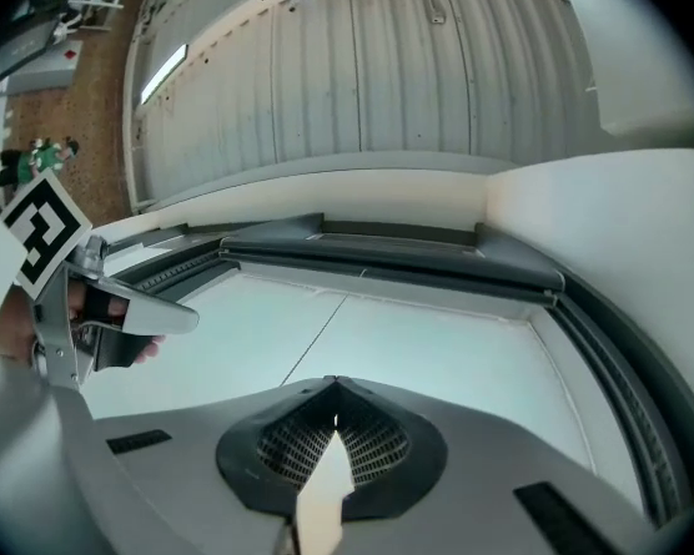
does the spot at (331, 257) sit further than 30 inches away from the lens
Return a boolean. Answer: false
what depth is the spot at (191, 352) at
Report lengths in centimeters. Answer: about 23.2 centimeters
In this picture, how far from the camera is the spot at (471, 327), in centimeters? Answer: about 30.9 centimeters
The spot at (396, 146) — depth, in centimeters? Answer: about 110.3 centimeters
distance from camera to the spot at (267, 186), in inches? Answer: about 45.8 inches
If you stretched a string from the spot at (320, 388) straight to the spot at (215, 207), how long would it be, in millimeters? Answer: about 1860 millimeters
